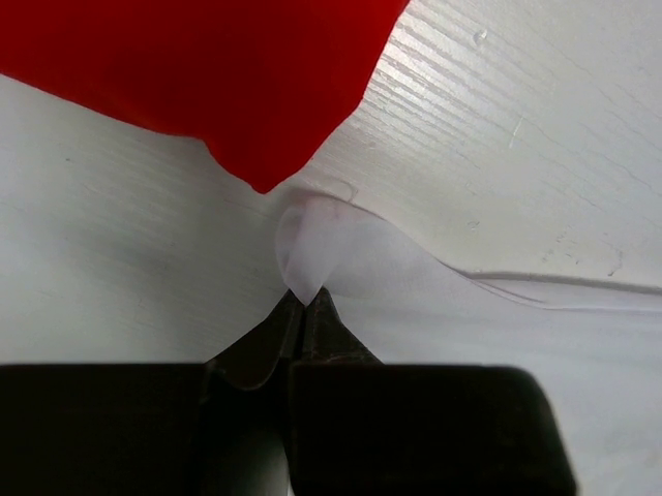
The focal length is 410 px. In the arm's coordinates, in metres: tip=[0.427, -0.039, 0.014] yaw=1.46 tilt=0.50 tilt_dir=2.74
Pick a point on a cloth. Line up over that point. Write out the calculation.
Cloth: pixel (590, 341)
Where the gripper would land: (308, 294)
Error right in the image ≈ 0.124 m
Error up in the image ≈ -0.033 m
Image right, in the arm's axes = (cos(yaw), sin(yaw)) = (cos(1.46), sin(1.46)) = (0.111, 0.994)
Image up, in the arm's axes = (-sin(yaw), cos(yaw)) = (-0.994, 0.111)
Move = error right × image right + error up × image up = 0.124 × (0.111, 0.994) + (-0.033) × (-0.994, 0.111) = (0.047, 0.120) m
Target = tip + move = (0.427, -0.039) + (0.047, 0.120) = (0.474, 0.081) m
Distance to move = √(0.047² + 0.120²) = 0.129 m
Lined up before moving (within 0.02 m)? 0.129 ≥ 0.02, so no
